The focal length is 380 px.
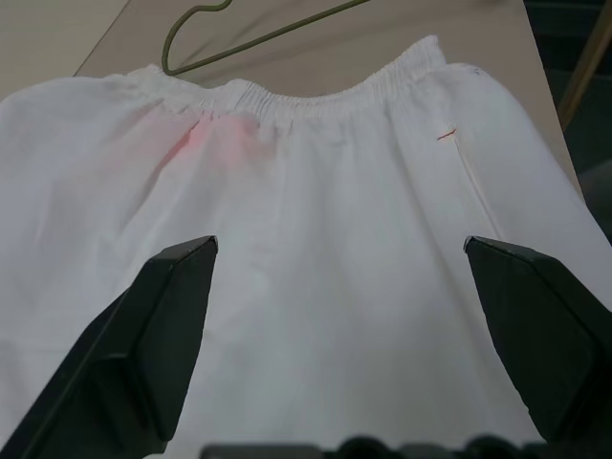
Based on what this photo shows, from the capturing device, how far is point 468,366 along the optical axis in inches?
5.62

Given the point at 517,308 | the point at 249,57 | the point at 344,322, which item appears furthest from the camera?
the point at 249,57

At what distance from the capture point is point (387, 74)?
239 millimetres

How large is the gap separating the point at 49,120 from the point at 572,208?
32.4 cm

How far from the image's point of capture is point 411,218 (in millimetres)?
184

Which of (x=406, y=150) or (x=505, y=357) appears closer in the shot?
(x=505, y=357)

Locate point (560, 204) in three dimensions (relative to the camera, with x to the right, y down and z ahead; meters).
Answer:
(0.115, -0.012, 0.167)

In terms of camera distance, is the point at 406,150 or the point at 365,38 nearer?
the point at 406,150

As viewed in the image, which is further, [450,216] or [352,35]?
[352,35]

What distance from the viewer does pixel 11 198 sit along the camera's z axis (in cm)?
24.2

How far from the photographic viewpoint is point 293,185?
21.2 cm

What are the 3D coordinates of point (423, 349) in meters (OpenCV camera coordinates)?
(0.047, 0.048, 0.151)

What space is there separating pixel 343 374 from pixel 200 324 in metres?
0.081

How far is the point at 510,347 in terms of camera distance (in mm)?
83

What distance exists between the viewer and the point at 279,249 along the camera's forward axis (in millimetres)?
188

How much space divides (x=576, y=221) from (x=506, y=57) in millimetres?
139

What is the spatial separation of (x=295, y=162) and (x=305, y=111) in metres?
0.049

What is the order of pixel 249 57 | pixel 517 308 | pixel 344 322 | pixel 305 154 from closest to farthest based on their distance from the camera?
pixel 517 308
pixel 344 322
pixel 305 154
pixel 249 57

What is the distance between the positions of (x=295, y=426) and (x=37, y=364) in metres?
0.128

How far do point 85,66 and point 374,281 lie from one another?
0.366 m

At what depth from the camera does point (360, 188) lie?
200 mm

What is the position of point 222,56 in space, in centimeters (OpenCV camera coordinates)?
(-7.0, -14.6, 31.6)

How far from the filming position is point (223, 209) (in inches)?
8.27
